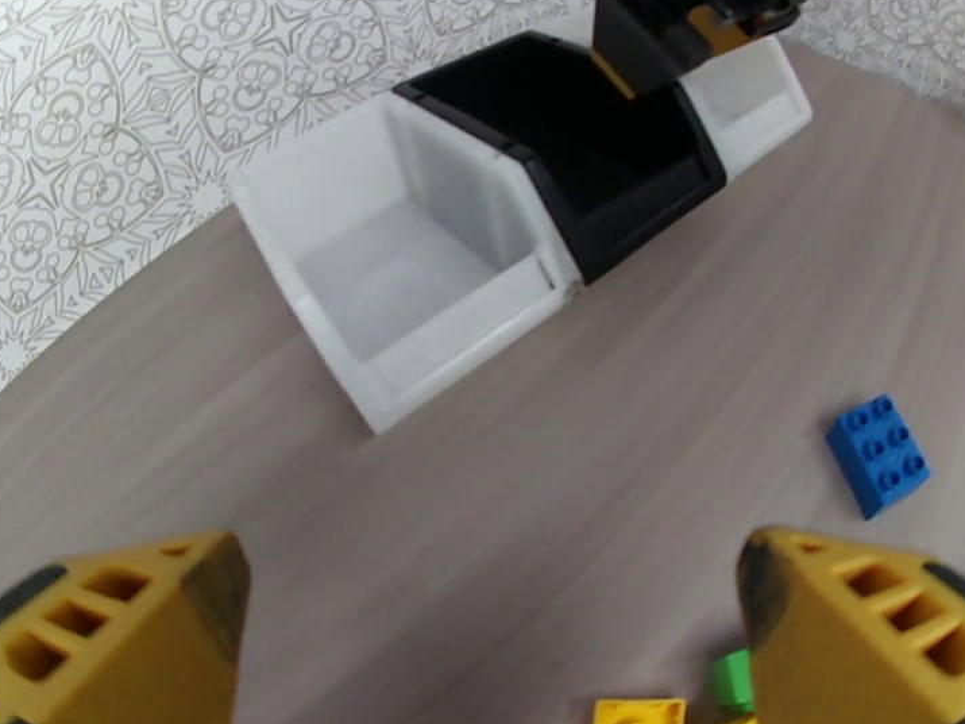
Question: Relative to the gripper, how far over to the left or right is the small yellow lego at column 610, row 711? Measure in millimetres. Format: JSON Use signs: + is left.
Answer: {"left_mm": -44}

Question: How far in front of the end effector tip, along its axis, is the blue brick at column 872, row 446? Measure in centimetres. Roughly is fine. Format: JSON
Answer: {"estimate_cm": 8}

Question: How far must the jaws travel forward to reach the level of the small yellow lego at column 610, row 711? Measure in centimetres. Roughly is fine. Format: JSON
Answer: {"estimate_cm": 1}

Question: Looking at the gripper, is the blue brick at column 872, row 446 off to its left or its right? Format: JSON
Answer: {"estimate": "right"}

